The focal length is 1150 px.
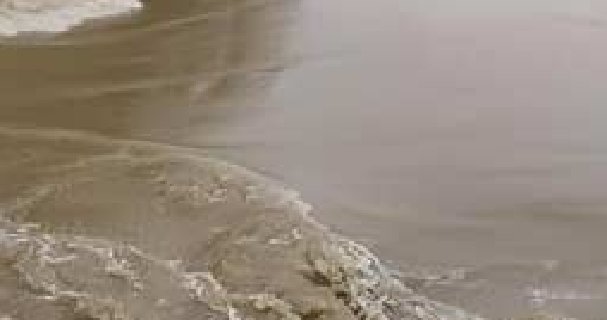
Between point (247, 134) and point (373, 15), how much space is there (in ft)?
12.0

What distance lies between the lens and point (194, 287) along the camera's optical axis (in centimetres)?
493

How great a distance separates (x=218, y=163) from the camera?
6482 millimetres

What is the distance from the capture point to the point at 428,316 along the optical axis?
463cm

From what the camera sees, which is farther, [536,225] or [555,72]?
[555,72]

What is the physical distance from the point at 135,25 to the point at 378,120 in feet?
11.7

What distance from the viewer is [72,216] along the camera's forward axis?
5.75 m

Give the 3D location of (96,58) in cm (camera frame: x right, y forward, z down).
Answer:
(-156, 907, -78)

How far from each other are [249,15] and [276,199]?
4.88 m

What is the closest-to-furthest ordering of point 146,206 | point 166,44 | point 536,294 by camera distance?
point 536,294 < point 146,206 < point 166,44

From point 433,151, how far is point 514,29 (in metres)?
3.44

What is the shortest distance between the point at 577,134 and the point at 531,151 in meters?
0.48

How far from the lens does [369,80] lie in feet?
27.2

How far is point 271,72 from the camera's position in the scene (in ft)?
28.1

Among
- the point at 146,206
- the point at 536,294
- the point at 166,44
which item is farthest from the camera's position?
the point at 166,44

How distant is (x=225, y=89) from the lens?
815cm

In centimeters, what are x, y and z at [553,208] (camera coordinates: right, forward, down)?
(127, 577, 25)

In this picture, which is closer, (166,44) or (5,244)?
(5,244)

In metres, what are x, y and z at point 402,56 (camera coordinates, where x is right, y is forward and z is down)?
(0.77, 8.97, -0.82)

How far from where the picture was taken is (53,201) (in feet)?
19.6

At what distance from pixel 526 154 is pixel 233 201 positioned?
182 centimetres

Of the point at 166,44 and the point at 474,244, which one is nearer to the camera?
the point at 474,244

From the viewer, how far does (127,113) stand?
7.62 m
